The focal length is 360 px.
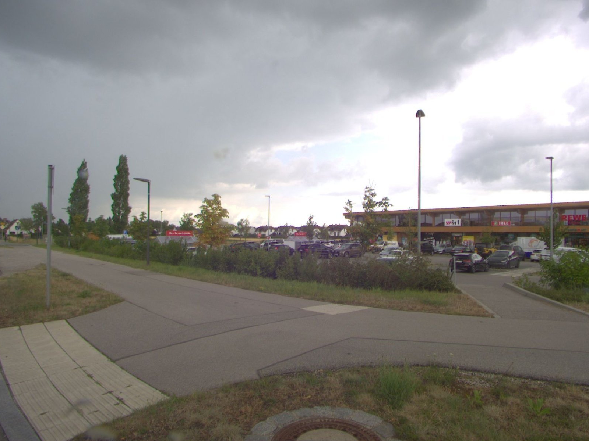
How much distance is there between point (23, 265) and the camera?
17534mm

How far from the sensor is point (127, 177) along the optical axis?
74.9 m

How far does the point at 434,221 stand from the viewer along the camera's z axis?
77103 millimetres

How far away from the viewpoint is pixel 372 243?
1505 centimetres

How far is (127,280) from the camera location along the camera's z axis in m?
11.4

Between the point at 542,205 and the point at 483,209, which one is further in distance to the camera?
the point at 483,209

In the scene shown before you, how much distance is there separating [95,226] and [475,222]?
6518 cm

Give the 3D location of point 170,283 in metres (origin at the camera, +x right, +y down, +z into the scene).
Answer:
(-3.70, 1.83, 10.90)

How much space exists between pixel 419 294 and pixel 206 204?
19260 mm

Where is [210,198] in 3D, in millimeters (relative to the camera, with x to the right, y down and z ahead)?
(-5689, -1422, 24915)

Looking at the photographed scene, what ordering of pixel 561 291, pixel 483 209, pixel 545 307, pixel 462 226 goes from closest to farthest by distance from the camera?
1. pixel 545 307
2. pixel 561 291
3. pixel 483 209
4. pixel 462 226

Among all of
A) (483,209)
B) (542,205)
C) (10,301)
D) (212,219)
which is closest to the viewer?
(10,301)

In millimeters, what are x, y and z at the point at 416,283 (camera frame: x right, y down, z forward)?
(3644, 1822, 10630)

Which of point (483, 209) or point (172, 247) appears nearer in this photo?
point (172, 247)

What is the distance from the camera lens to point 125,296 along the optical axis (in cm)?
822

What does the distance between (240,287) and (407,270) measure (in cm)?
510

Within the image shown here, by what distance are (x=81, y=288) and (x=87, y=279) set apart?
88.3 inches

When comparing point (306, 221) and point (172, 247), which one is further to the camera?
point (306, 221)

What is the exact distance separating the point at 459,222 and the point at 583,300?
199 feet

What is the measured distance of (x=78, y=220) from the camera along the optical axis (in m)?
57.0

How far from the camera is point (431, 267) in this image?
1050cm

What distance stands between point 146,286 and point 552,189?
28.4 meters

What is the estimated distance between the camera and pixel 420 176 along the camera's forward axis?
1694cm
